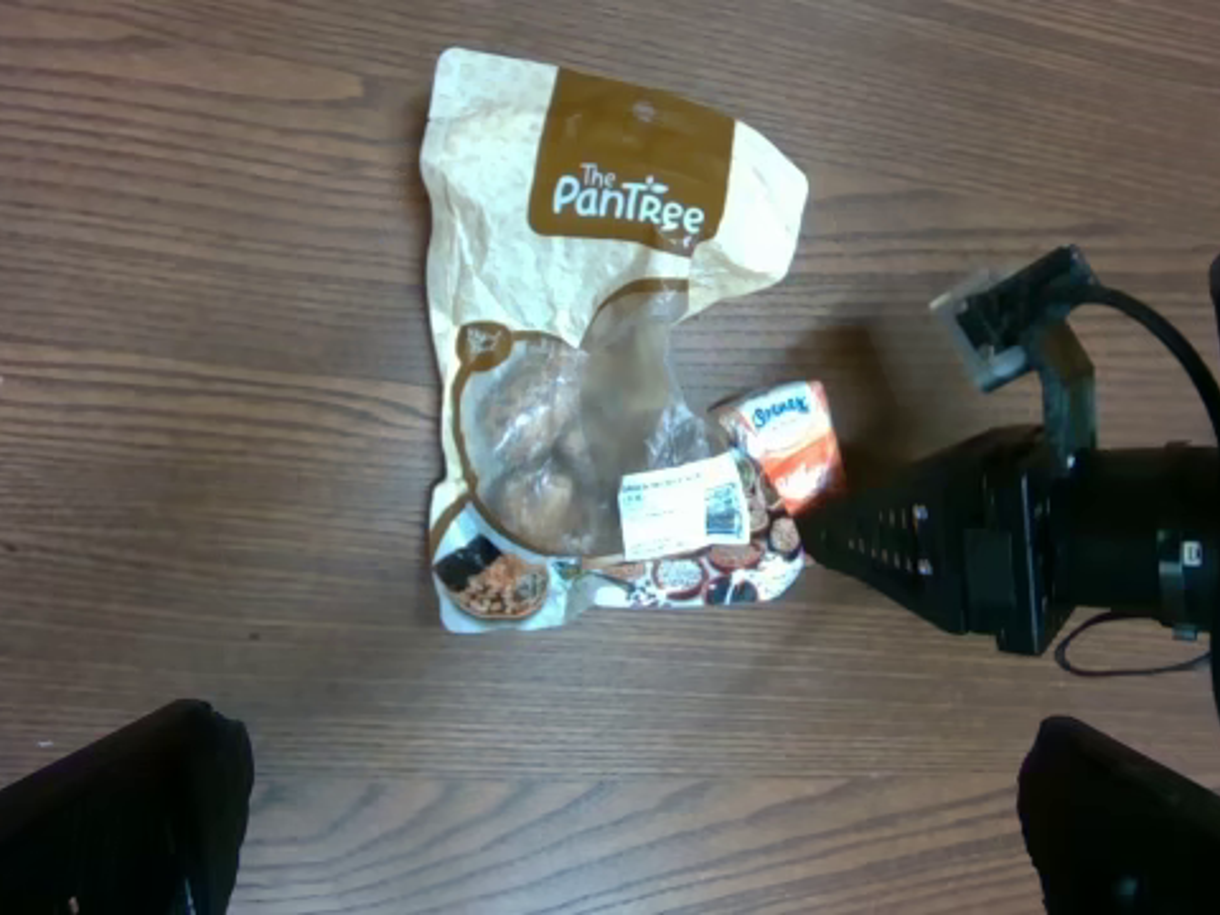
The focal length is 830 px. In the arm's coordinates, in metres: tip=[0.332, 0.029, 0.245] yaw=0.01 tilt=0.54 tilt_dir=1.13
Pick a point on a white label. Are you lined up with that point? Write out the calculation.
White label: pixel (682, 504)
Where the gripper would land: (470, 561)
Offset right in the image ≈ 0.074 m
Offset up in the image ≈ 0.023 m
Image right, in the arm's axes = (cos(yaw), sin(yaw)) = (cos(0.01), sin(0.01)) = (1.000, 0.010)
Image up, in the arm's axes = (-sin(yaw), cos(yaw)) = (-0.010, 1.000)
Move = offset right · image right + offset up · image up = 0.074 · (1.000, 0.010) + 0.023 · (-0.010, 1.000) = (0.074, 0.024) m
Goal = tip + move = (0.332, 0.029) + (0.074, 0.024) = (0.406, 0.053) m
Length of the move = √(0.074² + 0.024²) = 0.078 m
Lined up (within 0.02 m)? 0.078 ≥ 0.02, so no
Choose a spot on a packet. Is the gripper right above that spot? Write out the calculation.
Packet: pixel (613, 199)
Where the gripper would land: (470, 561)
Offset right in the image ≈ 0.043 m
Offset up in the image ≈ 0.131 m
Image right, in the arm's axes = (cos(yaw), sin(yaw)) = (cos(0.01), sin(0.01)) = (1.000, 0.010)
Image up, in the arm's axes = (-sin(yaw), cos(yaw)) = (-0.010, 1.000)
Move = offset right · image right + offset up · image up = 0.043 · (1.000, 0.010) + 0.131 · (-0.010, 1.000) = (0.042, 0.131) m
Goal = tip + move = (0.332, 0.029) + (0.042, 0.131) = (0.374, 0.160) m
Length of the move = √(0.042² + 0.131²) = 0.138 m
Lined up (within 0.02 m)? 0.138 ≥ 0.02, so no
